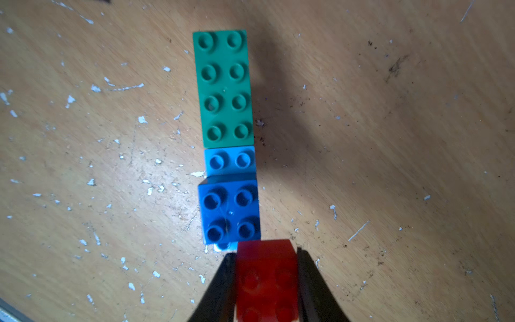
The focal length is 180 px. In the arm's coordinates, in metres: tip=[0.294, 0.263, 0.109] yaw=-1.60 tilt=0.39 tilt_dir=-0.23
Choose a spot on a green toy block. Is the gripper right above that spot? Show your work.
Green toy block: at (220, 47)
Spot straight below the gripper: (260, 263)
Gap right in the picture ≈ -0.022 m
Gap up in the picture ≈ 0.111 m
Picture right, in the arm's axes = (cos(yaw), sin(yaw)) = (cos(-1.60), sin(-1.60)) = (-0.029, -1.000)
Picture up, in the arm's axes = (-sin(yaw), cos(yaw)) = (1.000, -0.029)
Move = gap right × picture right + gap up × picture up = -0.022 × (-0.029, -1.000) + 0.111 × (1.000, -0.029) = (0.112, 0.019) m
New position = tip + move = (0.294, 0.263) + (0.112, 0.019) = (0.406, 0.282) m
Length of the move = √(0.112² + 0.019²) = 0.114 m
Lined up (within 0.02 m)? 0.114 ≥ 0.02, so no
